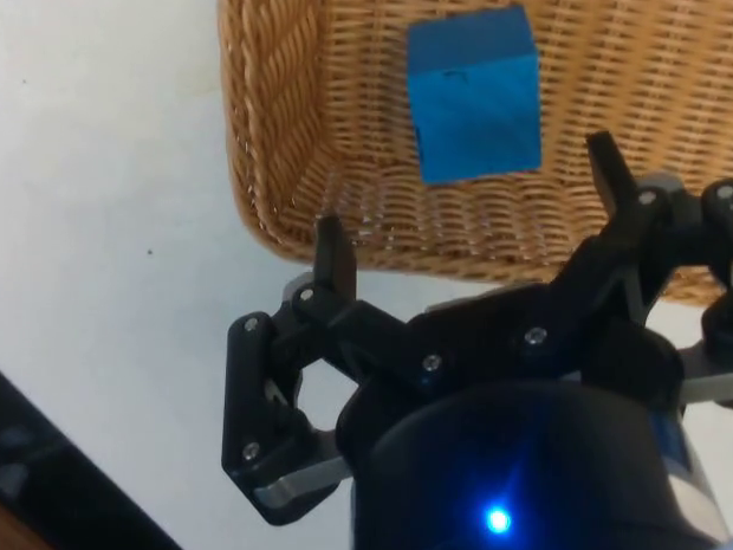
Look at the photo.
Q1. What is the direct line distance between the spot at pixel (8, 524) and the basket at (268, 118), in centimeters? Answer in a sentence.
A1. The distance of the spot at pixel (8, 524) from the basket at (268, 118) is about 62.6 cm.

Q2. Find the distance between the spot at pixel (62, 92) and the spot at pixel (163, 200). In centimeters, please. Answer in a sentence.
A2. The spot at pixel (163, 200) lies at a distance from the spot at pixel (62, 92) of about 7.4 cm.

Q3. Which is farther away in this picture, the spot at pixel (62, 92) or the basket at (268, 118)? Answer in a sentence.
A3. As for the spot at pixel (62, 92) and the basket at (268, 118), the farther away is the spot at pixel (62, 92).

